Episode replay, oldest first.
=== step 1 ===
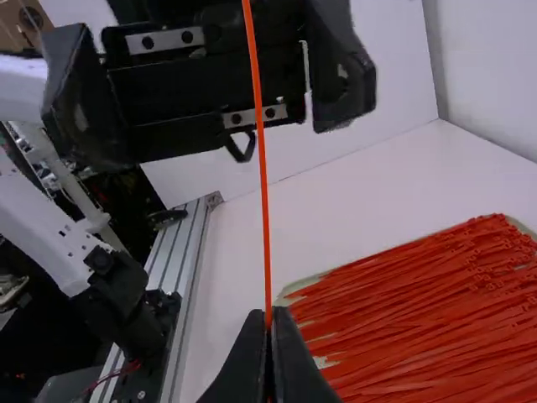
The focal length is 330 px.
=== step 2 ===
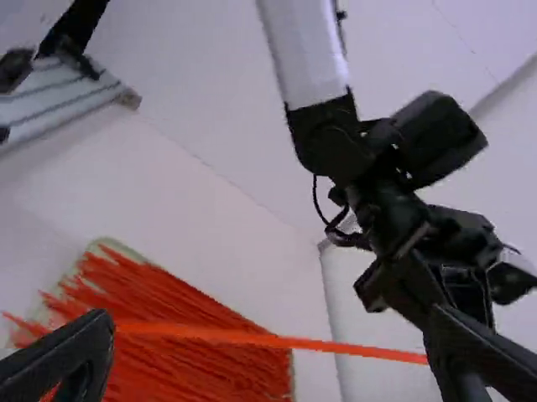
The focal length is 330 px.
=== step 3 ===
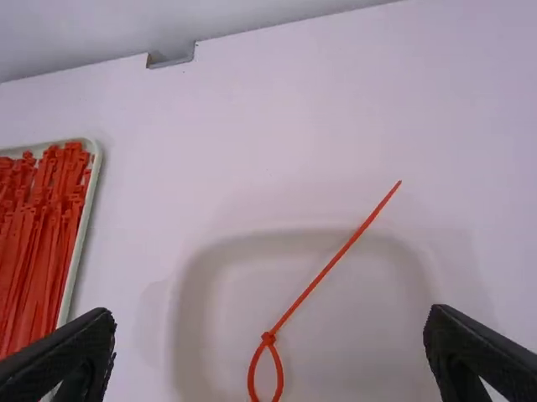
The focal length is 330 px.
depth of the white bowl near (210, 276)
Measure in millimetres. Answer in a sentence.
It's roughly 273 mm from the lens.
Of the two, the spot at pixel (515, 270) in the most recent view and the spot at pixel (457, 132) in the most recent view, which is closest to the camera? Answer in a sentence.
The spot at pixel (515, 270) in the most recent view is closest.
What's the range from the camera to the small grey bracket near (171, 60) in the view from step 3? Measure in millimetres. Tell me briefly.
About 420 mm from the camera.
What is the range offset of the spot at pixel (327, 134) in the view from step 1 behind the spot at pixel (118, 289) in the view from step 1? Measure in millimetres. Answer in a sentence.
The spot at pixel (327, 134) in the view from step 1 sits 437 mm further back.
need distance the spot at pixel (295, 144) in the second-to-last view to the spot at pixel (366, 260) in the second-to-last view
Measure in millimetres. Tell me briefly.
Around 602 mm, point to point.
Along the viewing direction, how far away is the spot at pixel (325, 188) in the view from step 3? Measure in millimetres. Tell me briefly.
Somewhere near 294 mm.
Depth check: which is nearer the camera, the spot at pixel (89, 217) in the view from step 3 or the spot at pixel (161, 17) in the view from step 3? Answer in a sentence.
It looks like the spot at pixel (89, 217) in the view from step 3 is nearer.
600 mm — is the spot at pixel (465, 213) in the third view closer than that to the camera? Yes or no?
Yes
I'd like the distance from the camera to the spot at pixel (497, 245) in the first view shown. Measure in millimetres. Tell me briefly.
Somewhere near 449 mm.
